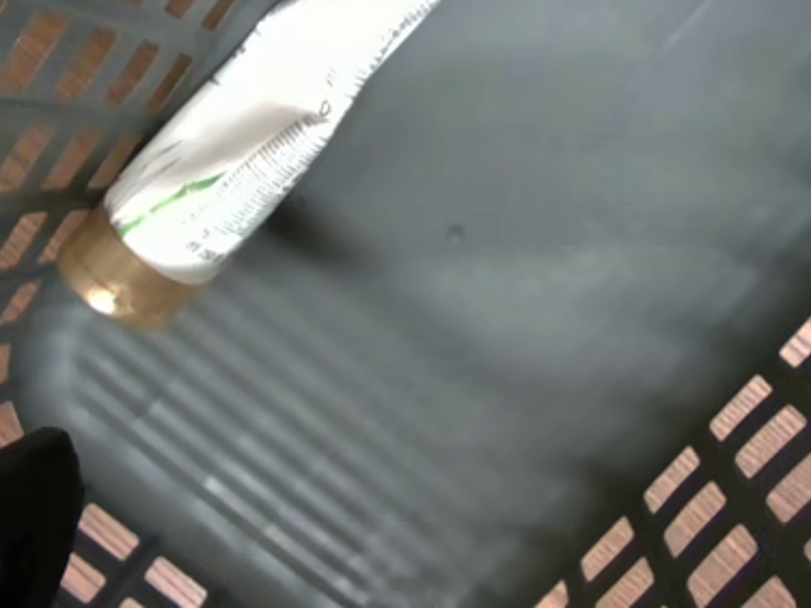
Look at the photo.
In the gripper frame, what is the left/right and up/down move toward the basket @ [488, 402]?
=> right: 22 mm, down: 117 mm
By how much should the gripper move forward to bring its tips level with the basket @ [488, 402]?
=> 150 mm
